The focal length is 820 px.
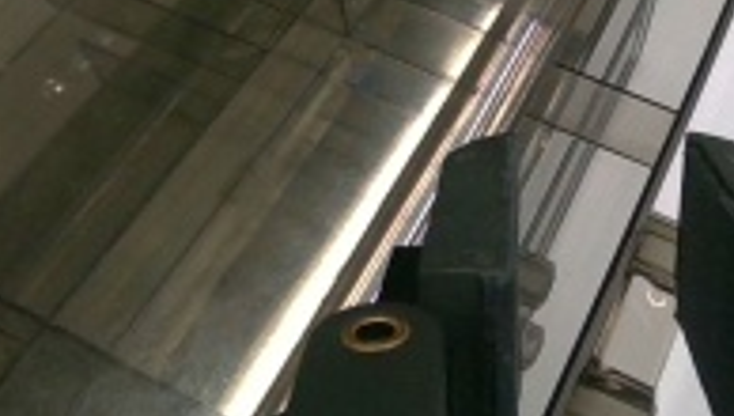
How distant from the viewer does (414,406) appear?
0.203 ft

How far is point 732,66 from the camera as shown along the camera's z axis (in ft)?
0.777

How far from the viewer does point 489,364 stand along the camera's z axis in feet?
0.246

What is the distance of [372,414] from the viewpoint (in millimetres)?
62

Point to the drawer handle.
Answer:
[629,353]
